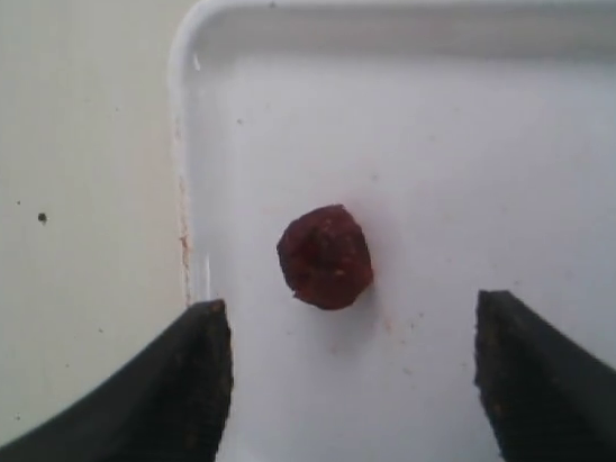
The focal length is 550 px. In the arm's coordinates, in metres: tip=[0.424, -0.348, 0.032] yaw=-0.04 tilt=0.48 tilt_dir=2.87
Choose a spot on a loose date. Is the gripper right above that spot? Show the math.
Loose date: pixel (325, 256)
Where the gripper would land: (422, 261)
Error right in the image ≈ -0.023 m
Error up in the image ≈ 0.003 m
Image right, in the arm's axes = (cos(yaw), sin(yaw)) = (cos(-0.04), sin(-0.04)) = (0.999, -0.040)
Image up, in the arm's axes = (-sin(yaw), cos(yaw)) = (0.040, 0.999)
Move = error right · image right + error up · image up = -0.023 · (0.999, -0.040) + 0.003 · (0.040, 0.999) = (-0.023, 0.004) m
New position = tip + move = (0.424, -0.348) + (-0.023, 0.004) = (0.401, -0.344) m
Distance to move = √((-0.023)² + 0.004²) = 0.023 m
Lined up (within 0.02 m)? 0.023 ≥ 0.02, so no
